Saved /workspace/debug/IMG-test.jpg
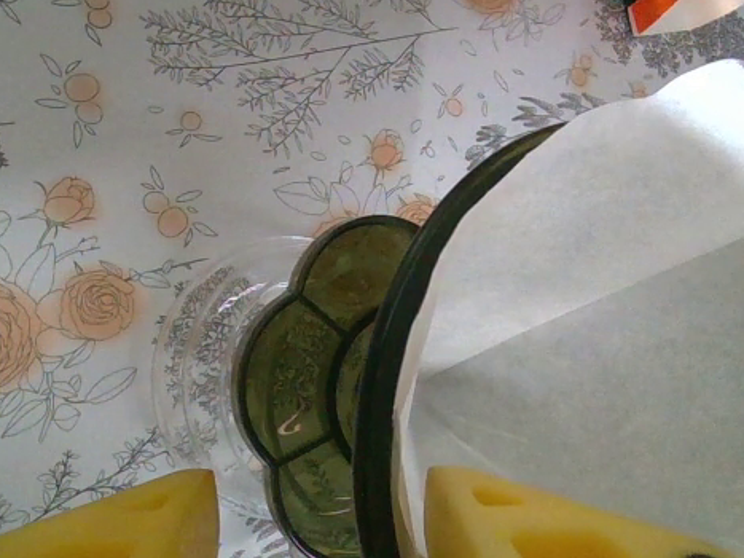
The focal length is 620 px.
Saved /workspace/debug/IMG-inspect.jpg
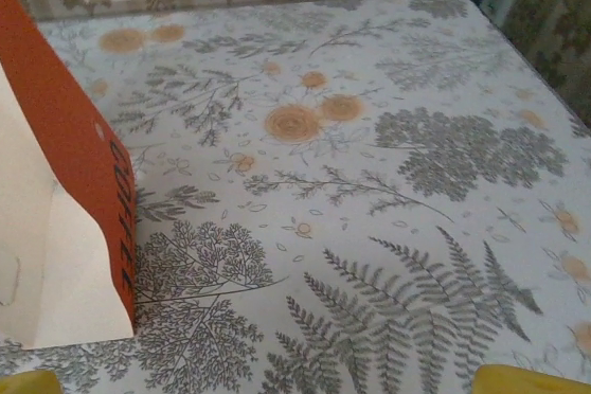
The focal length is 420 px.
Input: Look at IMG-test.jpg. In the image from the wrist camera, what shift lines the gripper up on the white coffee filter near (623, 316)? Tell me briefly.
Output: Roughly 2.6 inches right and 0.2 inches up.
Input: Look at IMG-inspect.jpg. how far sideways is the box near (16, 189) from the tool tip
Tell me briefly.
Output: That's 5.4 inches left.
